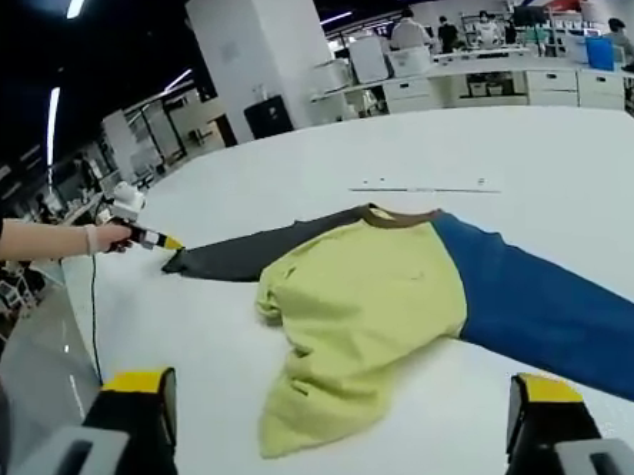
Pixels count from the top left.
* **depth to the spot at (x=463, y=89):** 375.6 centimetres
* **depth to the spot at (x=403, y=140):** 74.1 centimetres
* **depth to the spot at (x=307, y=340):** 26.4 centimetres
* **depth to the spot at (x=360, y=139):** 86.6 centimetres
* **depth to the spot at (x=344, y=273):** 33.4 centimetres
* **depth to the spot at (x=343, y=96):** 275.8 centimetres
